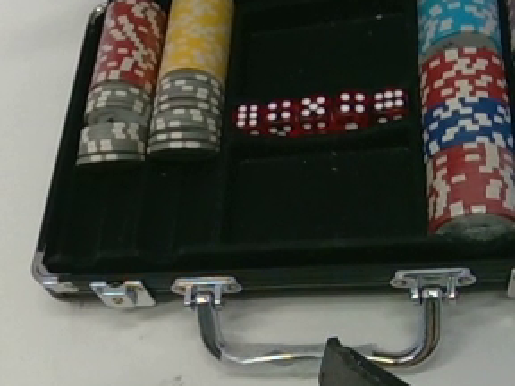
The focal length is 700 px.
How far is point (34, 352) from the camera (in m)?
0.393
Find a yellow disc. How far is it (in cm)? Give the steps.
Position in the image: (199, 33)
Opposite edges: (166, 28), (229, 36)
Size in pixels = √((229 - 166)² + (36 - 28)²) = 64 px
Real size ≈ 3.7 cm
Depth = focal length · real size / size in pixels = 700 · 3.7 / 64 = 40.5 cm
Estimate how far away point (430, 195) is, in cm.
32.2
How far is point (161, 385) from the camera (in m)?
0.359
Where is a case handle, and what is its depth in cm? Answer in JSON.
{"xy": [430, 286], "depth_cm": 30.7}
